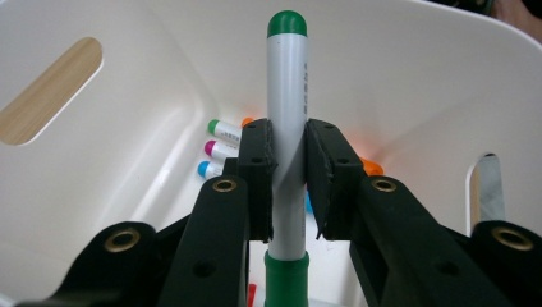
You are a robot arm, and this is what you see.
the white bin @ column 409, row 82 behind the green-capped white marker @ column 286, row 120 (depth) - 3.0 in
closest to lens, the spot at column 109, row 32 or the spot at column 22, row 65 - The spot at column 22, row 65
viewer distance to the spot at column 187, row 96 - 10.4 in
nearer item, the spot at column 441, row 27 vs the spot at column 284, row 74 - The spot at column 284, row 74
